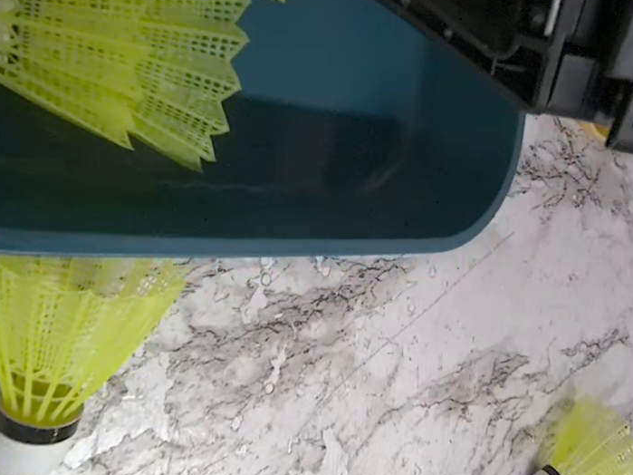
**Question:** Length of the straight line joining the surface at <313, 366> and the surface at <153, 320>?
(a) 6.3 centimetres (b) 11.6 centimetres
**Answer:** (b) 11.6 centimetres

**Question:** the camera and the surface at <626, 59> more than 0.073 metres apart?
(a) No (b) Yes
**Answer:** (b) Yes

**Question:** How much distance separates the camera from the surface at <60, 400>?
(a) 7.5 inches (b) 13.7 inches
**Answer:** (a) 7.5 inches

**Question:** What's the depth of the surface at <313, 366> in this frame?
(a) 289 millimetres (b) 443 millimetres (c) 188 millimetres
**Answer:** (a) 289 millimetres

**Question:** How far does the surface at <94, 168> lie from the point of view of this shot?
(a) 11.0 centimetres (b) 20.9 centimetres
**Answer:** (b) 20.9 centimetres

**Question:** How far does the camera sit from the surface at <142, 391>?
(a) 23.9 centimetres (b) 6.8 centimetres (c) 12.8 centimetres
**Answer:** (a) 23.9 centimetres

